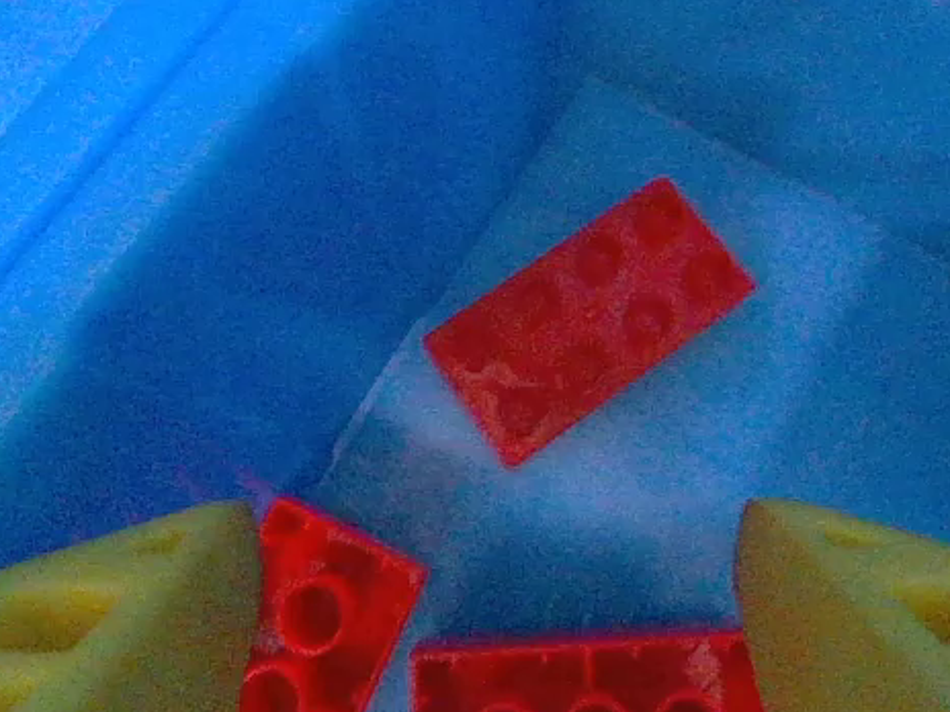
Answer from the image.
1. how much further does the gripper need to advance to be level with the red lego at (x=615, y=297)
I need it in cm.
7.5 centimeters along the approach axis.
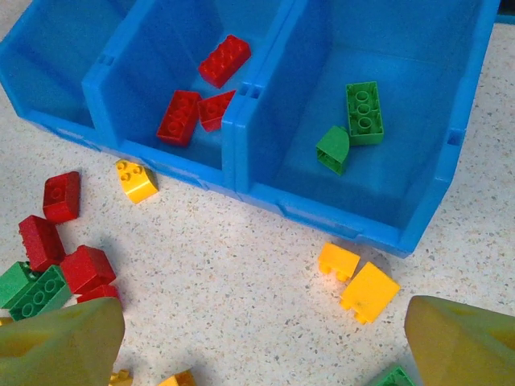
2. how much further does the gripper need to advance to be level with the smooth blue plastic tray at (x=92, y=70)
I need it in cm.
24.8 centimeters along the approach axis.
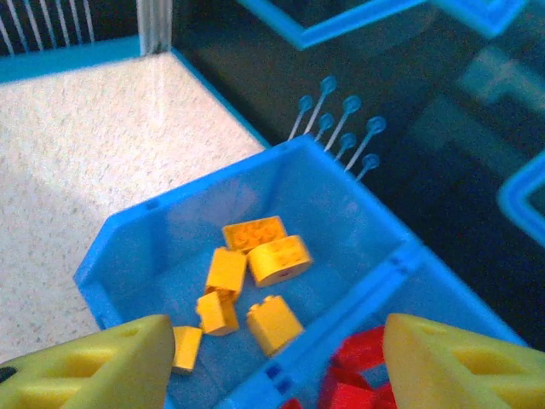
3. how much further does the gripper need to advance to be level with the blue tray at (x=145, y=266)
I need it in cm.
16.5 centimeters along the approach axis.
